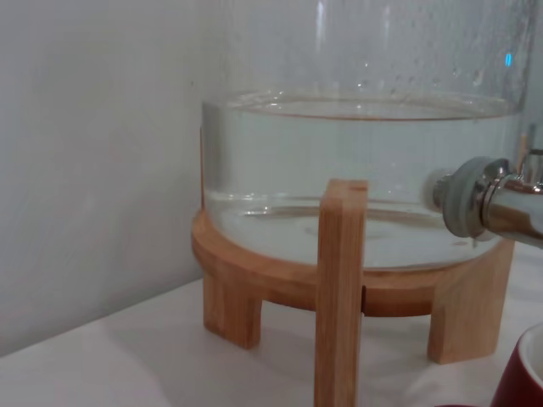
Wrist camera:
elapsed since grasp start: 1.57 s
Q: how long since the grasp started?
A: 1.57 s
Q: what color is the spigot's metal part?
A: Shiny silver
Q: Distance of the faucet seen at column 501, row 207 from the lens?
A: 18.8 cm
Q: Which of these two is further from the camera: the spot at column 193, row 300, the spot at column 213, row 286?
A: The spot at column 193, row 300
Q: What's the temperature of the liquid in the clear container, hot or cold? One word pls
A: Unknown
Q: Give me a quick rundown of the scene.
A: A clear dispenser partly filled with clear liquid sits on a wooden stand, with a metal spigot on its right side. It's on a white surface next to a plain pale wall. Something dark red with a white interior is partly visible at the bottom right.
